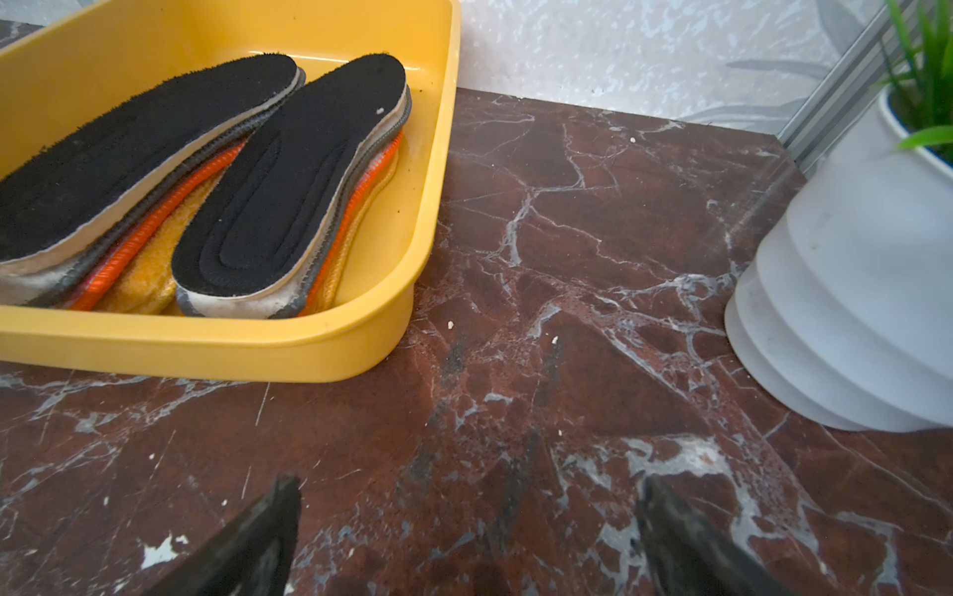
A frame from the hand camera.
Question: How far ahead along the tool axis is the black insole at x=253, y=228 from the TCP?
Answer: about 4.3in

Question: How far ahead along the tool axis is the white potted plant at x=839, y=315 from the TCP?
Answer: about 2.4in

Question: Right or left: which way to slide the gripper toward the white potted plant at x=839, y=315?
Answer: right

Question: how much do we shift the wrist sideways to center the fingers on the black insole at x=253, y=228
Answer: 4.4in to the left

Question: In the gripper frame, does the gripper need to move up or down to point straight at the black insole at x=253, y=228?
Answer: up

